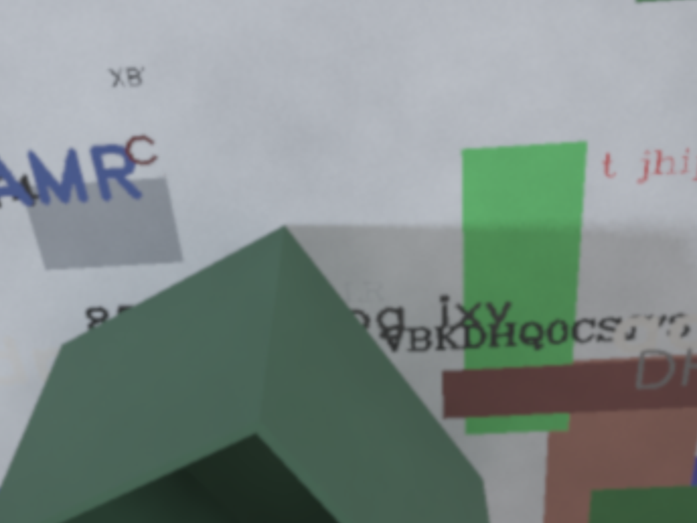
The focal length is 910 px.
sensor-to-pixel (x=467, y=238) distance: 21.2 centimeters
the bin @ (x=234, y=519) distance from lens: 26.3 centimeters
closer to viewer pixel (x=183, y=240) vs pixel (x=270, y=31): pixel (x=270, y=31)
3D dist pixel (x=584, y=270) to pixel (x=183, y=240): 9.6 centimeters
